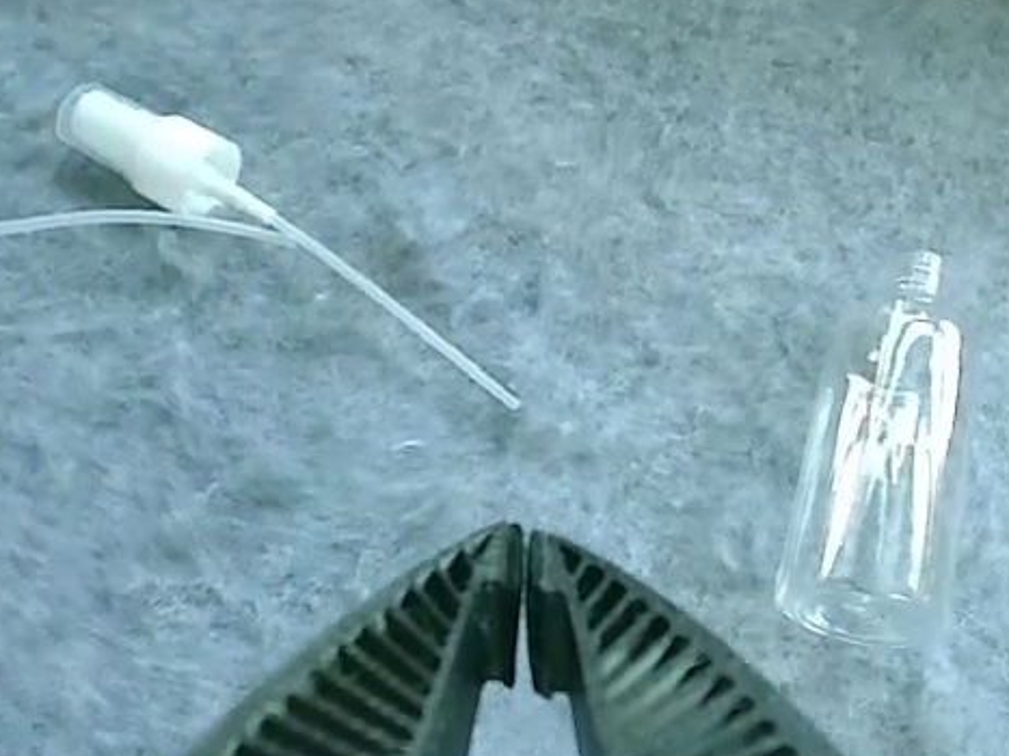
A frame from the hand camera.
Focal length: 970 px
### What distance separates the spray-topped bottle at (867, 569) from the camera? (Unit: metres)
0.265 m.

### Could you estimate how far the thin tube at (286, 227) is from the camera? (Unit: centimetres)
26.1 cm.

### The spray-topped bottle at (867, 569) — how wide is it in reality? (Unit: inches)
1.9 in.

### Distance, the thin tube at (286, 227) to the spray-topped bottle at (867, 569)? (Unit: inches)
7.2 in.

